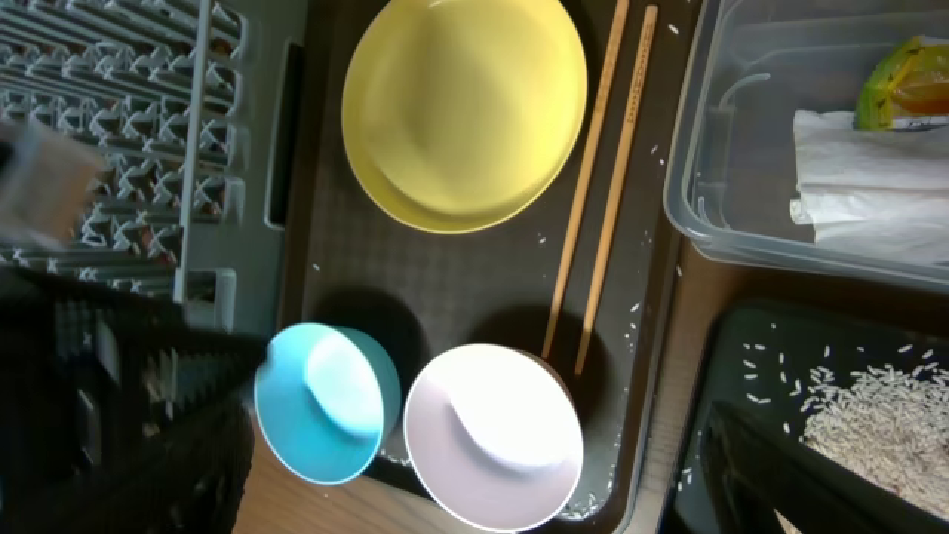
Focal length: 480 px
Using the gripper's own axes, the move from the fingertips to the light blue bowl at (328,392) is 12 cm to the left, 19 cm down and 25 cm forward.
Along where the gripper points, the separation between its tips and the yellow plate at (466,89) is 30 cm.
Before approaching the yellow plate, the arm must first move 0 cm to the left and 4 cm up.
